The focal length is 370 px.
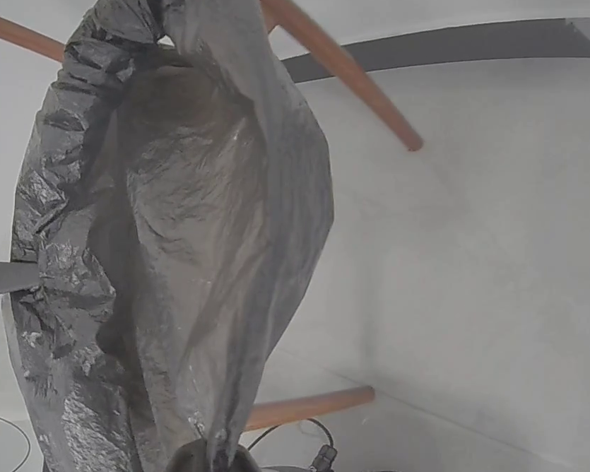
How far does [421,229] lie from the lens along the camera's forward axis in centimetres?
53.1

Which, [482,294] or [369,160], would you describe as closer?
[482,294]

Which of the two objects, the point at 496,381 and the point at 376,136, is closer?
the point at 496,381

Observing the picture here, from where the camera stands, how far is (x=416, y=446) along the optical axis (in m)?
0.47

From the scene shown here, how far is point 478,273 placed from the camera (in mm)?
478

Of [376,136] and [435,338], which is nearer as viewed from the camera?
[435,338]

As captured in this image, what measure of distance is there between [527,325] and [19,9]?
1.03 meters

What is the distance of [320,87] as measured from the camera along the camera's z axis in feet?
2.20

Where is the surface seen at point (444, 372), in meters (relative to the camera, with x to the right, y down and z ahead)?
(0.208, 0.179, 0.474)

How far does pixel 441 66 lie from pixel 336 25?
17.5 cm

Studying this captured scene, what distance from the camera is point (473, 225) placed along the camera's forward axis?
493 millimetres

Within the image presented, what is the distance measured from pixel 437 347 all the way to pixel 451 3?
45.1 centimetres

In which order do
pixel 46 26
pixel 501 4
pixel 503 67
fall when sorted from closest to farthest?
1. pixel 501 4
2. pixel 503 67
3. pixel 46 26

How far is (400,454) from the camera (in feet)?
1.56

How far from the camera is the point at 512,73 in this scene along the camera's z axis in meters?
0.49

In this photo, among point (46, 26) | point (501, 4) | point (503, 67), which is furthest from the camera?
point (46, 26)

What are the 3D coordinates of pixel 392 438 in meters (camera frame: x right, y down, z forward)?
(0.151, 0.284, 0.488)

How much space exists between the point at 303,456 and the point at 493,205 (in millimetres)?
474

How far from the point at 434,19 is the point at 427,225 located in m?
0.29

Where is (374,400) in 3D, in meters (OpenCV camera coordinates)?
(0.124, 0.237, 0.516)

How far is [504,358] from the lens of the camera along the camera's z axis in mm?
439

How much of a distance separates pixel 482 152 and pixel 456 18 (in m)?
0.19

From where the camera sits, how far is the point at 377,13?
19.63 inches
